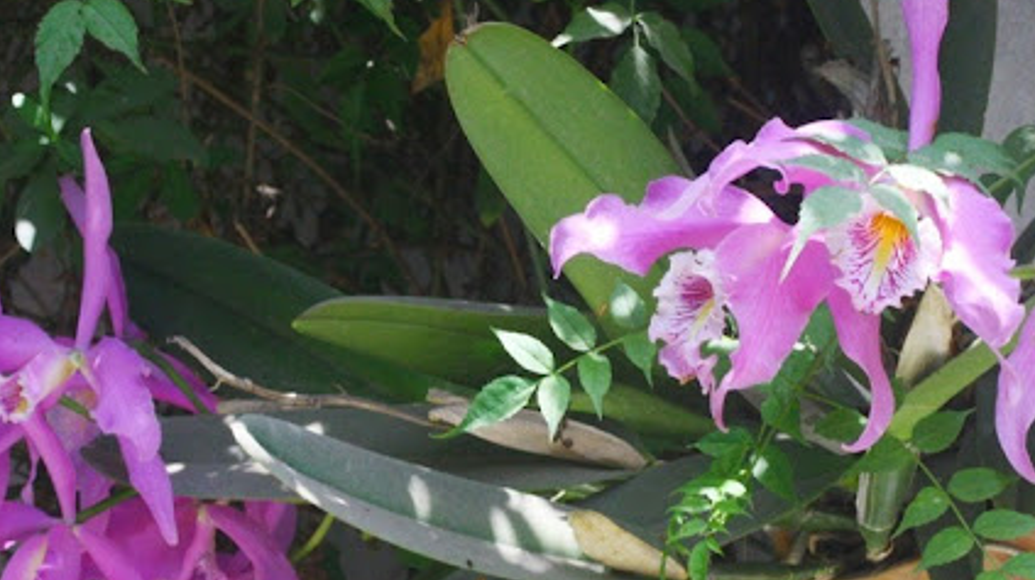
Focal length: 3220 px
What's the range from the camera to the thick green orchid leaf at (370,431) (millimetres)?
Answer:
It's about 1112 mm away.
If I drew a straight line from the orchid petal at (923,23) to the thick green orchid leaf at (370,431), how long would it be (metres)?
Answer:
Best guess: 0.256 m.
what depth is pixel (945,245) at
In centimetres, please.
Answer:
90.0 cm or so.
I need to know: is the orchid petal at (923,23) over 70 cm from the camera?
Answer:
Yes
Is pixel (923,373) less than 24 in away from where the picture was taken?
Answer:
No
